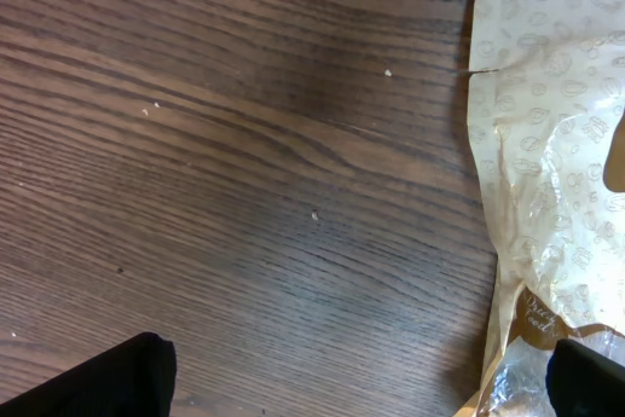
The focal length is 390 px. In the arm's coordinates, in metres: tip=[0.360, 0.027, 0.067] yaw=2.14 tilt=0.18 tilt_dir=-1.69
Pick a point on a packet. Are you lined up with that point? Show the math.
Packet: pixel (606, 115)
Where the gripper would land: (378, 239)
Offset right in the picture: about 0.068 m
Offset up in the picture: about 0.054 m
Picture right, in the arm's axes = (cos(yaw), sin(yaw)) = (cos(2.14), sin(2.14)) = (-0.539, 0.842)
Picture up, in the arm's axes = (-sin(yaw), cos(yaw)) = (-0.842, -0.539)
Move = offset right * picture right + offset up * picture up = 0.068 * (-0.539, 0.842) + 0.054 * (-0.842, -0.539) = (-0.082, 0.028) m
New position = tip + move = (0.360, 0.027) + (-0.082, 0.028) = (0.278, 0.055) m
Distance to move = sqrt((-0.082)^2 + 0.028^2) = 0.087 m
Lined up (within 0.02 m)? 0.087 >= 0.02, so no
